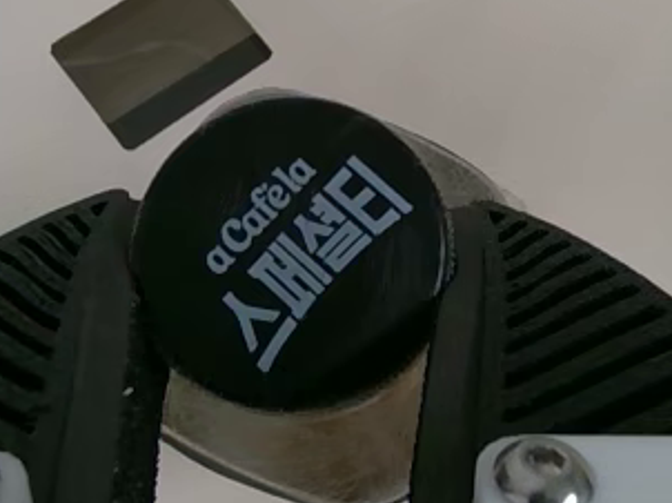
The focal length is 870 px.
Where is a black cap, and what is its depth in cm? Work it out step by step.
Position in the image: (292, 225)
Edges: (249, 405), (330, 102)
Span in pixels = sqrt((330 - 249)^2 + (405 - 102)^2) = 314 px
True span: about 3.8 cm
Depth = focal length * true span / span in pixels = 870 * 3.8 / 314 = 10.5 cm
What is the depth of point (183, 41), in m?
0.308
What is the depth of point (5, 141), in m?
0.291
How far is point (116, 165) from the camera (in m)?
0.288
